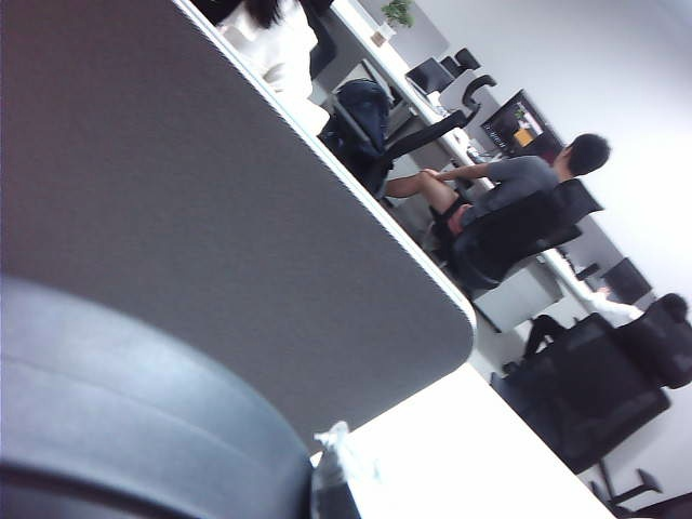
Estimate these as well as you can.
Distance of the spot at [651, 108] from the lens? A rough figure will do. Tell me briefly. I'd estimate 3827 millimetres.
What is the Euclidean distance between the spot at [327, 154] and the spot at [517, 436]? A rough figure will do. Tell me briefly. Straight line: 1038 millimetres.
Calculate the distance from the spot at [577, 444] to the spot at [252, 45]. A rough figure will do. Tell me briefly. Roughly 1550 millimetres in a straight line.
